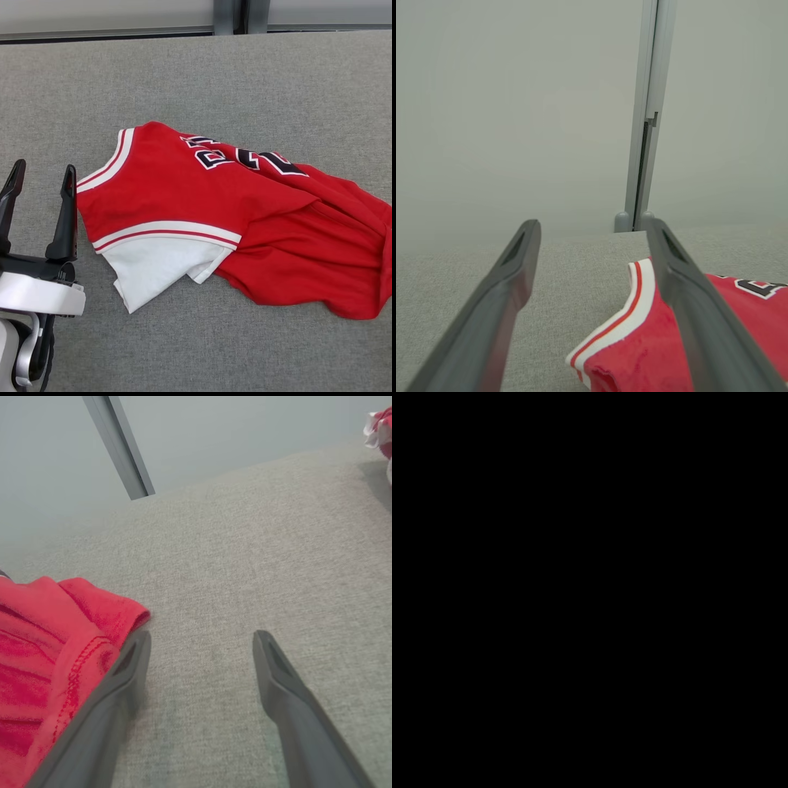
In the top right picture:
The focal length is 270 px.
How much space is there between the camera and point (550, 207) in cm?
70.6

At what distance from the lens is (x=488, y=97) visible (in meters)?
0.582

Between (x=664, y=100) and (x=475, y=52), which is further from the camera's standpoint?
(x=664, y=100)

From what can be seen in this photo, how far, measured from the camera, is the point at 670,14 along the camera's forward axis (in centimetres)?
56.6

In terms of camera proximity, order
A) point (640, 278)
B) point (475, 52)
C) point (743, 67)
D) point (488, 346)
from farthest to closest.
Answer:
point (743, 67) → point (475, 52) → point (640, 278) → point (488, 346)

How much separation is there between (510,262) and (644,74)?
0.622 metres

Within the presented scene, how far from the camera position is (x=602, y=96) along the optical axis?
0.616 metres

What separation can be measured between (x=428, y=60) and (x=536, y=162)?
291mm

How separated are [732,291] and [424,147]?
0.652 m

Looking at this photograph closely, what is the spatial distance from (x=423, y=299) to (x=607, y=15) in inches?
23.28

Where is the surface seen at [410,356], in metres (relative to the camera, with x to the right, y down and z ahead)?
(-0.147, 0.130, 0.207)

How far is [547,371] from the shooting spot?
19.5 cm

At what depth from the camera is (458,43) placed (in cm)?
53.4

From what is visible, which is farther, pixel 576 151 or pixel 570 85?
pixel 576 151

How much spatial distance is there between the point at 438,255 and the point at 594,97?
0.450m

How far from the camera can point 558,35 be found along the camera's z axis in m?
0.555

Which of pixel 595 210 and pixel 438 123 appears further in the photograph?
pixel 595 210

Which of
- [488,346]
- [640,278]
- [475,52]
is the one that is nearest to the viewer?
[488,346]

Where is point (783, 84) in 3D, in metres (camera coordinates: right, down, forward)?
(0.484, -0.283, 0.657)

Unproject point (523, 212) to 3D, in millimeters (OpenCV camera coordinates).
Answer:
(-179, 44, 700)

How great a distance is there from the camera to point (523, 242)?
9.1 centimetres

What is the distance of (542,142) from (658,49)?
1.086 ft

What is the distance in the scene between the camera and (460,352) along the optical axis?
56 mm
